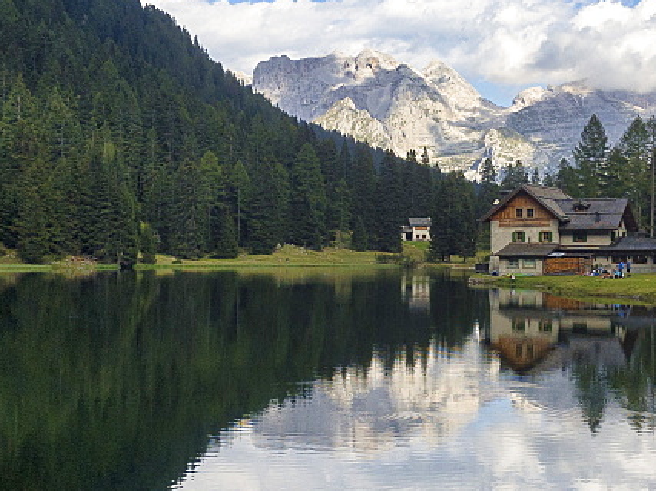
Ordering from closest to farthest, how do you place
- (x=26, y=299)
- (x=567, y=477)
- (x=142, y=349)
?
(x=567, y=477), (x=142, y=349), (x=26, y=299)

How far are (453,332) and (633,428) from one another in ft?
88.4

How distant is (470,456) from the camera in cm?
2234

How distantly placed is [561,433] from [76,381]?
60.4 ft

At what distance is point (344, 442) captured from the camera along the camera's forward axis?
24125 mm

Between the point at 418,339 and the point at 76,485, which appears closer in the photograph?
the point at 76,485

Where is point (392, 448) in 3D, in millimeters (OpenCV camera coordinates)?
(1788, 5448, 23496)

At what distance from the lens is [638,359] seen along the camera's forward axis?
126 ft

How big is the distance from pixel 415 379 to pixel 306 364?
6.02 meters

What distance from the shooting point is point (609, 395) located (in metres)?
30.3

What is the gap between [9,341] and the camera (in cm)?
4515

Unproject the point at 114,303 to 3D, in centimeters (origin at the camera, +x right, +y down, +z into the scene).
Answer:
(-1655, 451, 7175)

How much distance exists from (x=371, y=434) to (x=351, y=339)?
23008mm

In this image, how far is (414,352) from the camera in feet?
141

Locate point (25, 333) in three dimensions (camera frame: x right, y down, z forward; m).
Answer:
(-15.71, 4.62, 48.54)

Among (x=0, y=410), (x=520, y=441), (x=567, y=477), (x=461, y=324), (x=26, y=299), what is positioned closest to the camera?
(x=567, y=477)

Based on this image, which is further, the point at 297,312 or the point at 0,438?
the point at 297,312

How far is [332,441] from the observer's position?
79.8ft

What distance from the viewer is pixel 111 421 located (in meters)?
27.2

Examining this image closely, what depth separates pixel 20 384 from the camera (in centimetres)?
3314

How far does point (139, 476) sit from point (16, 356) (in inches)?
826

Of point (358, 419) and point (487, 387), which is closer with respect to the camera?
point (358, 419)

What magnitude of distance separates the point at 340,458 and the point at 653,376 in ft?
55.6
